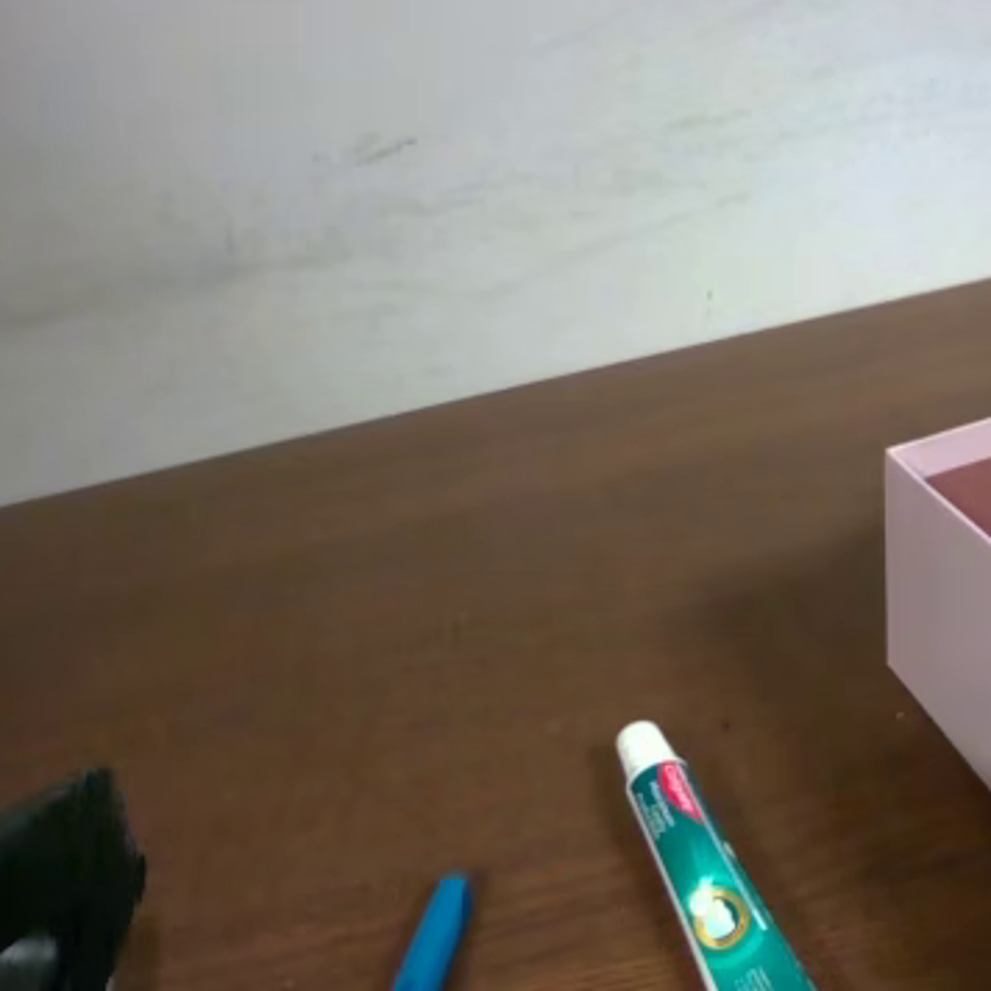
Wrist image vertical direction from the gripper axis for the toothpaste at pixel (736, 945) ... Down
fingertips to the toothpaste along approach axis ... 0.089 m
